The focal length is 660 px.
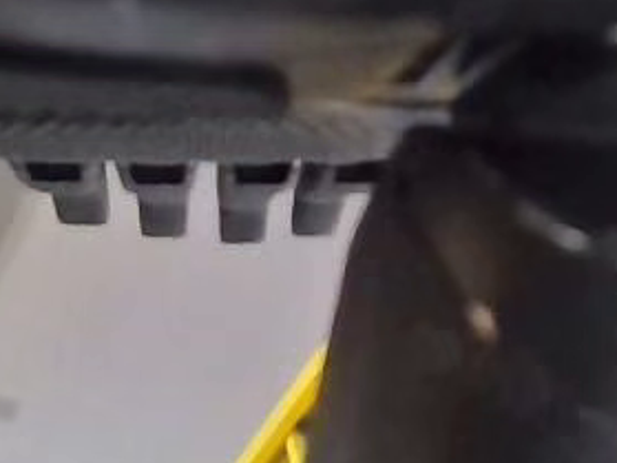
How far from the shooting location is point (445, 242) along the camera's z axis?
0.182 ft

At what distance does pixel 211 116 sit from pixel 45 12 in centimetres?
2.0

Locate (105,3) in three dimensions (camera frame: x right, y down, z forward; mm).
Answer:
(-17, -18, 53)

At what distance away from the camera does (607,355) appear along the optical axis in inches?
1.91

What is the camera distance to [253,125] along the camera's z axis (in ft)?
0.226

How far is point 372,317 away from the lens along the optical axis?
0.202 feet

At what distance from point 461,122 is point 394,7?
0.012 m

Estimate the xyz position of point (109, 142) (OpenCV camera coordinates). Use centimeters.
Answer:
(-2.2, -1.0, 7.2)

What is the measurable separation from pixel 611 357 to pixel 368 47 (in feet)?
0.099

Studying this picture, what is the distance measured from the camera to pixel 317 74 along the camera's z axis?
0.061 m

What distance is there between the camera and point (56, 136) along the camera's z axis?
2.74 inches

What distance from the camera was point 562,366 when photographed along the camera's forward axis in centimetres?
4.9

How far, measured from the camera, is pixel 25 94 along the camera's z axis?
60 mm

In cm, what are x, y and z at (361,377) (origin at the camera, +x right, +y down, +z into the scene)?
(0.5, 1.4, 6.2)

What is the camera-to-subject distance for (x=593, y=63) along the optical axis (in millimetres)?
56
